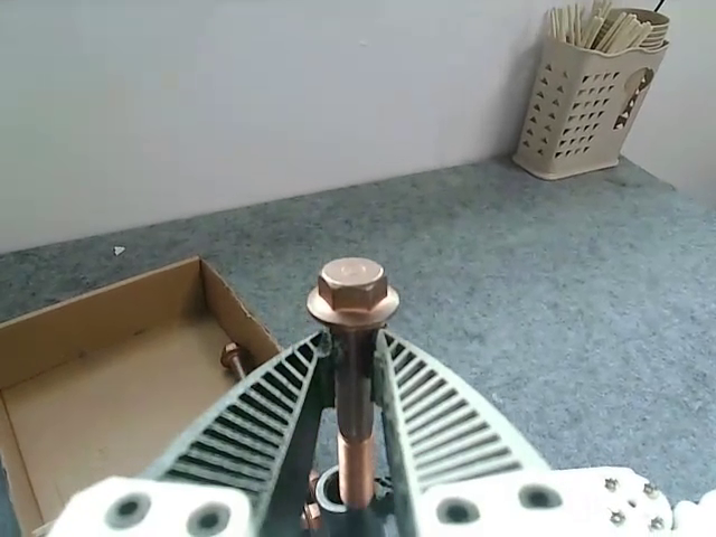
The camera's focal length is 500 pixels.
Q1. Can you tell if the bolt at column 352, row 293 is more than 90 millimetres away from the camera? (yes/no)
A1. Yes

Q2. camera to the spot at column 382, row 303 distance pls
A2. 119 millimetres or so.

Q3. The spot at column 558, row 512 and the spot at column 412, row 55: which one is nearer to the camera?
A3. The closer one is the spot at column 558, row 512.

Q4. How far is the spot at column 22, row 212 from where the picture was taken?
A4. It's 423 millimetres away.

Q5. How far back from the lens is the spot at column 550, row 176?
A5. 635 millimetres from the camera.

